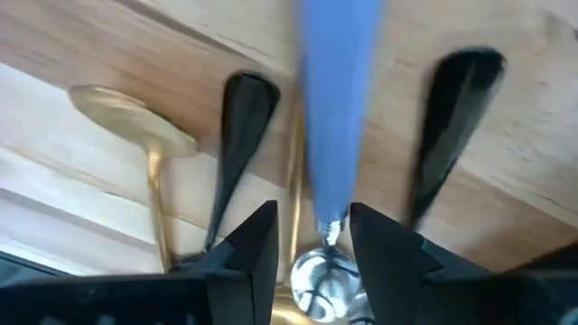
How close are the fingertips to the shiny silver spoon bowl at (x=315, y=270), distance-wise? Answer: Close to 0.036m.
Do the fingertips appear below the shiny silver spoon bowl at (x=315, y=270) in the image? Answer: No.
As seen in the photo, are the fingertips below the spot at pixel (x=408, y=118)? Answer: Yes.
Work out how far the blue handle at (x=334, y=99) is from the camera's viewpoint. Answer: 0.076m.
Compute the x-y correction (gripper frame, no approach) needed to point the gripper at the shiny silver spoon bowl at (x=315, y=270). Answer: Move the gripper 0.001m to the left and 0.035m down.
